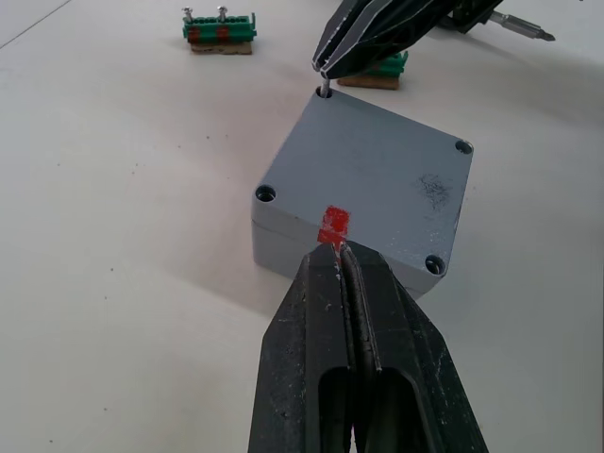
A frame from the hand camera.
Given the spot at pixel (192, 57) and the small screw at (326, 92), the farther one from the lens is the spot at pixel (192, 57).
The estimated depth of the spot at pixel (532, 55) from the camera is 30.9 cm.
Between the spot at pixel (235, 179) and the spot at pixel (279, 336), the nearer to the camera turns out to be the spot at pixel (279, 336).
The vector from the spot at pixel (321, 250) to the small screw at (326, 92) has a length of 10.8 cm.
The distance separating the spot at pixel (399, 84) and the spot at pixel (532, 55) is roughly 13.7 cm.
Between the spot at pixel (321, 250) and the spot at pixel (423, 92), the one lying at greater depth is the spot at pixel (423, 92).
